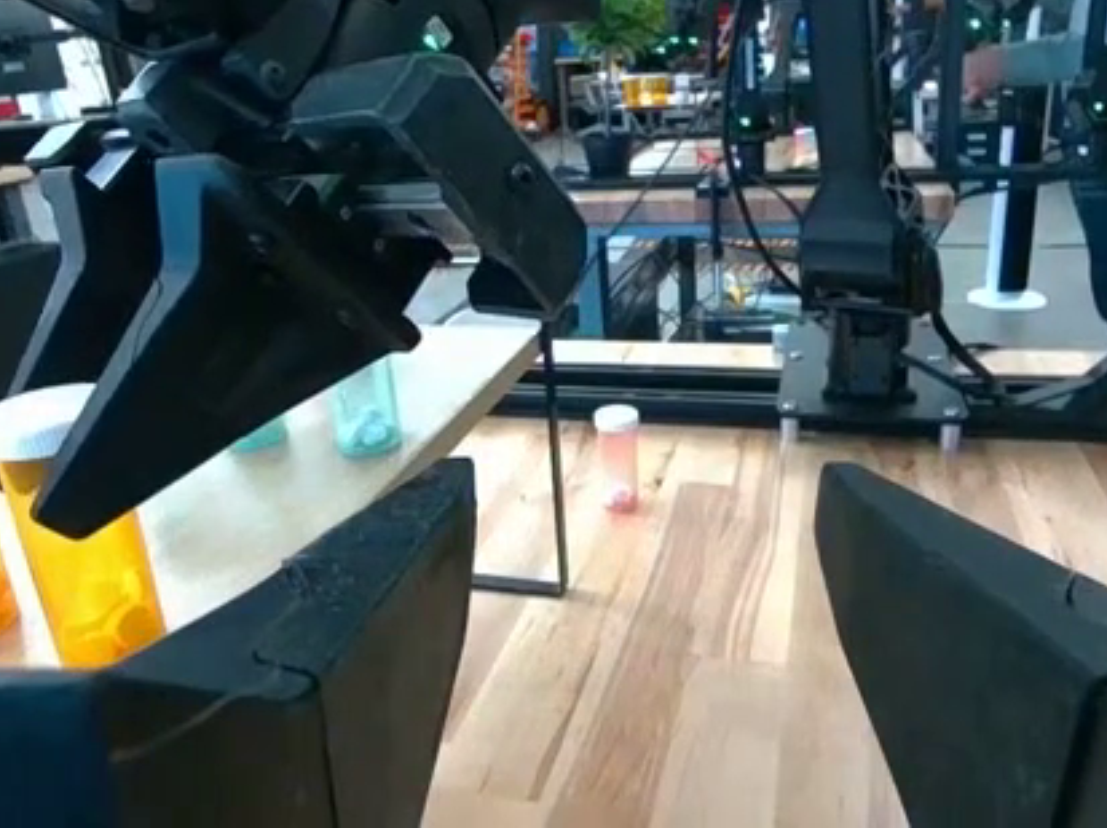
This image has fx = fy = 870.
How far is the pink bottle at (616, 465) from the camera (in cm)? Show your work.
Real span ≈ 6.6 cm
Endpoints: (616, 405), (616, 510)
Apparent span = 510 - 405 = 105 px
Depth = focal length * real span / apparent span = 870 * 6.6 / 105 = 54.7 cm
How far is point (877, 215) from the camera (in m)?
0.57
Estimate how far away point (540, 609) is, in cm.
44.6
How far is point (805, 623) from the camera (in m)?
0.42
